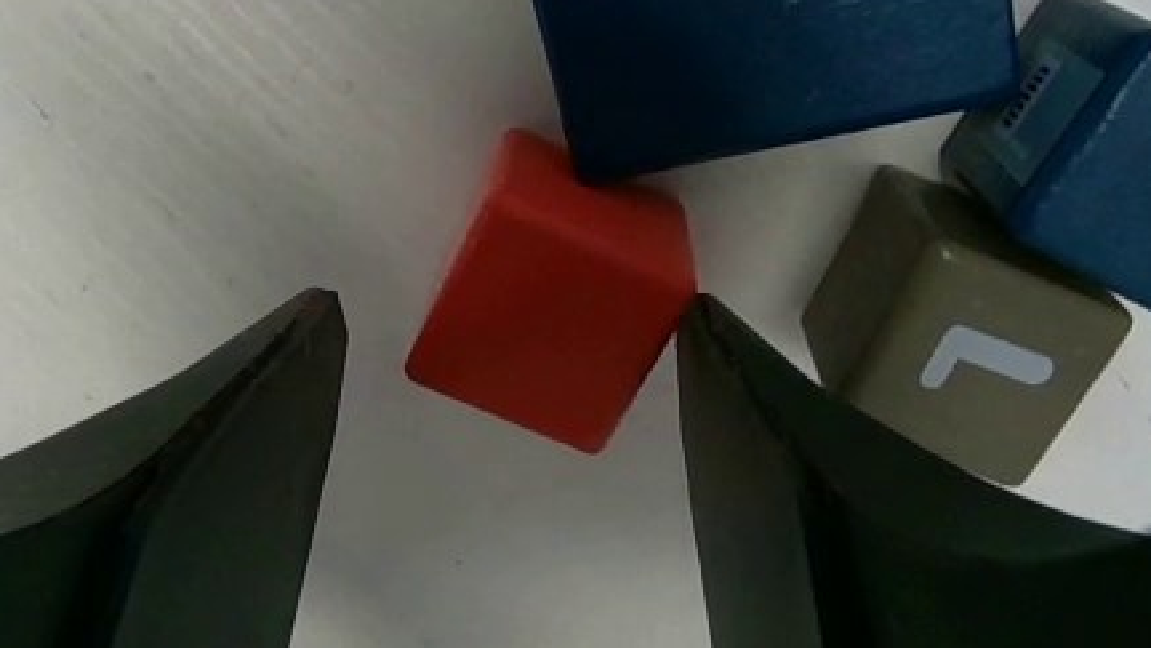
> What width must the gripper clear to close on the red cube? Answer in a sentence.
The red cube has a width of 2.9 cm.
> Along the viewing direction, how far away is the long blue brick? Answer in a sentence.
The distance between the lens and the long blue brick is 13.4 cm.
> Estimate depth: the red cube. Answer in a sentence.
The z-distance from the camera to the red cube is 13.3 cm.
